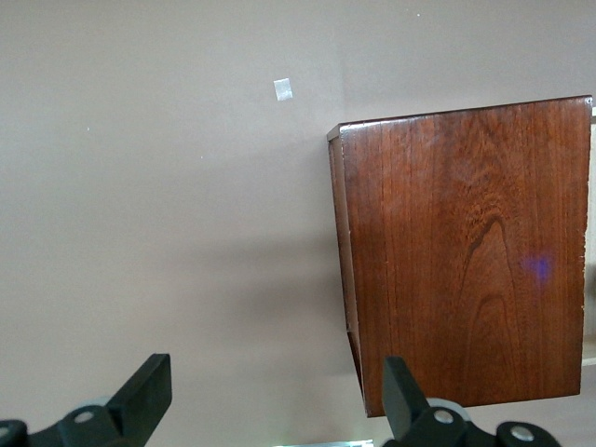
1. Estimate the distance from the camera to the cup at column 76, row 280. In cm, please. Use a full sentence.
I don't see the cup anywhere in the frame.
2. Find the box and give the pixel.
column 465, row 251
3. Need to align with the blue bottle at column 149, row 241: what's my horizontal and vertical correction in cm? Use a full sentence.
The camera can't see the blue bottle from here.
